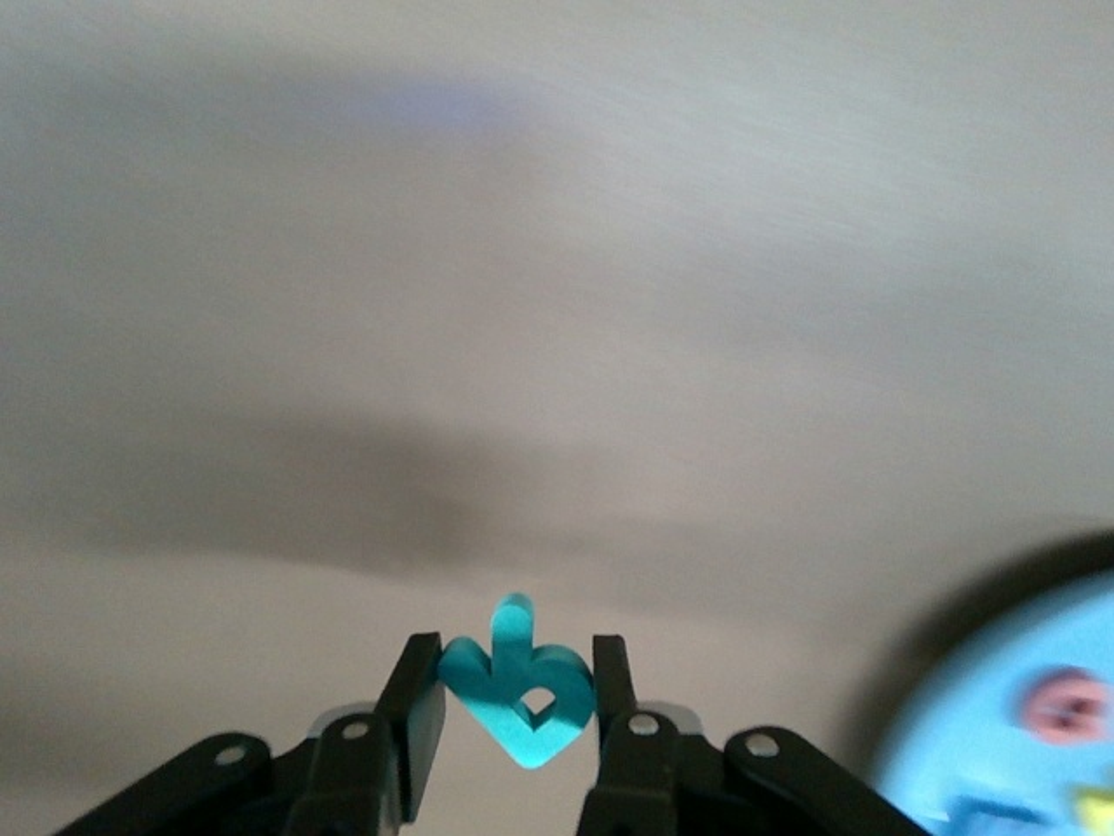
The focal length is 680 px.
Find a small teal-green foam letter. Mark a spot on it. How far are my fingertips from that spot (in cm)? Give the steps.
Where the fingertips would meet: at (516, 666), depth ~ 16.4 cm
Small teal-green foam letter: at (517, 695), depth ~ 14.6 cm
Forward = object depth - fingertip depth = 14.6 - 16.4 = -1.8 cm
Right of the fingertips ~ 0.1 cm
Down from the fingertips ~ 0.0 cm
Straight-line distance = sqrt(forward**2 + right**2 + down**2) = sqrt((-1.8)**2 + 0.1**2 + 0.0**2) = 1.8 cm
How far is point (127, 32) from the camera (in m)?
0.155
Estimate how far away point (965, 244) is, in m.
0.194
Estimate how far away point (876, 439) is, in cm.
21.5
